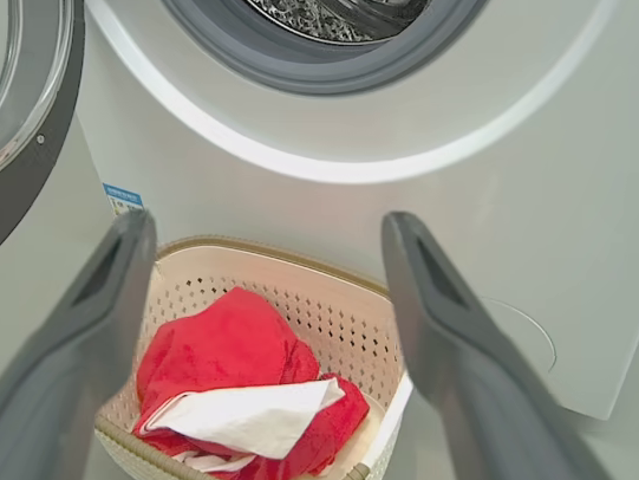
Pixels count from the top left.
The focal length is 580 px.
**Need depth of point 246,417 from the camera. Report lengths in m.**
Approximately 0.418 m.

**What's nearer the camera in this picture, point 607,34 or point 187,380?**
The closer one is point 607,34.

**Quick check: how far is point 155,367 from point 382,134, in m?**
I get 0.262 m.

